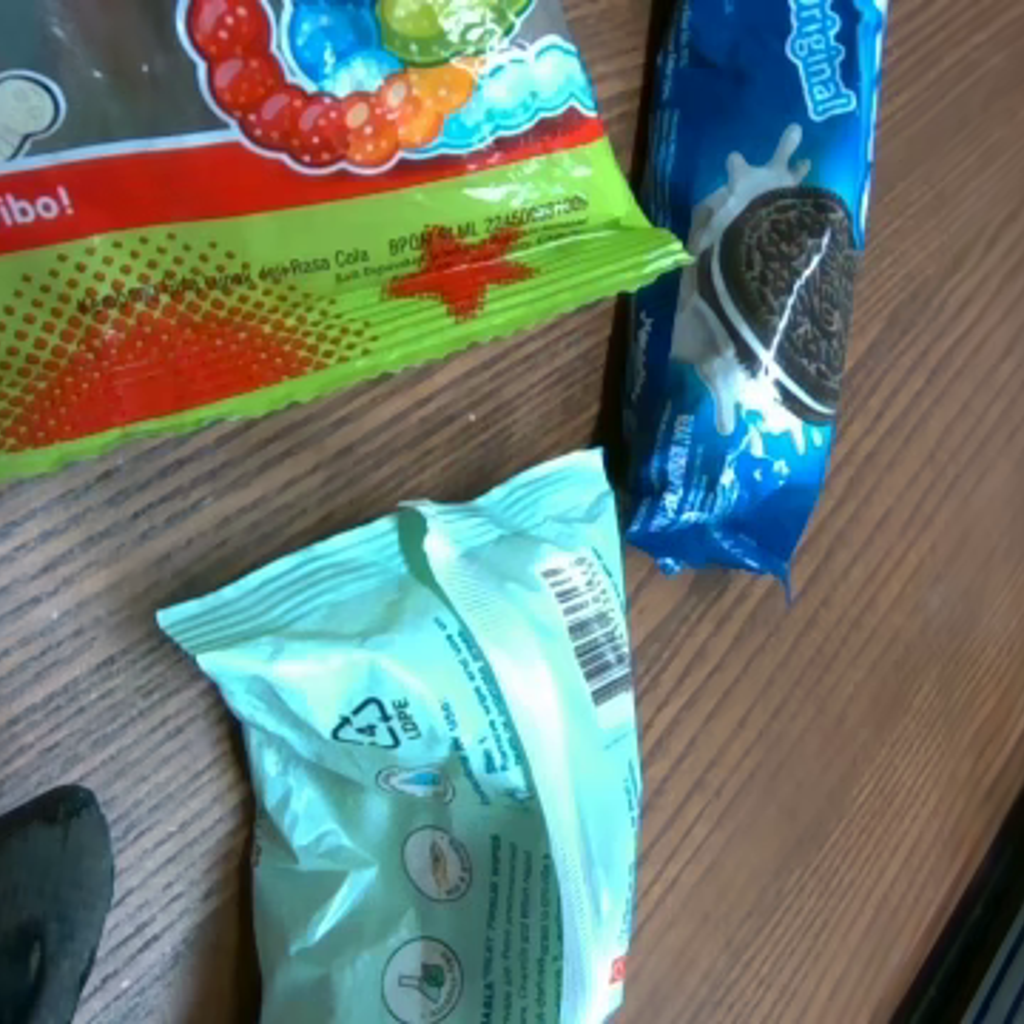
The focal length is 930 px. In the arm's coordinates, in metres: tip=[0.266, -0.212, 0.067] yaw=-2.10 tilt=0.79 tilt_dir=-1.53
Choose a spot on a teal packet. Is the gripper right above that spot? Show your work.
Teal packet: pixel (413, 655)
Spot straight below the gripper: (377, 743)
Error right in the picture ≈ 0.005 m
Error up in the picture ≈ 0.012 m
Picture right, in the arm's axes = (cos(yaw), sin(yaw)) = (cos(-2.10), sin(-2.10)) = (-0.505, -0.863)
Picture up, in the arm's axes = (-sin(yaw), cos(yaw)) = (0.863, -0.505)
Move = error right × picture right + error up × picture up = 0.005 × (-0.505, -0.863) + 0.012 × (0.863, -0.505) = (0.008, -0.010) m
Goal = tip + move = (0.266, -0.212) + (0.008, -0.010) = (0.274, -0.222) m
Length of the move = √(0.008² + (-0.010)²) = 0.013 m
Lined up (within 0.02 m)? 0.013 < 0.02, so yes
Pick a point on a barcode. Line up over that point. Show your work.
Barcode: pixel (576, 581)
Spot straight below the gripper: (377, 743)
Error right in the picture ≈ 0.039 m
Error up in the picture ≈ 0.018 m
Picture right, in the arm's axes = (cos(yaw), sin(yaw)) = (cos(-2.10), sin(-2.10)) = (-0.505, -0.863)
Picture up, in the arm's axes = (-sin(yaw), cos(yaw)) = (0.863, -0.505)
Move = error right × picture right + error up × picture up = 0.039 × (-0.505, -0.863) + 0.018 × (0.863, -0.505) = (-0.004, -0.043) m
Goal = tip + move = (0.266, -0.212) + (-0.004, -0.043) = (0.262, -0.255) m
Length of the move = √((-0.004)² + (-0.043)²) = 0.043 m
Already lined up (within 0.02 m)? 0.043 ≥ 0.02, so no
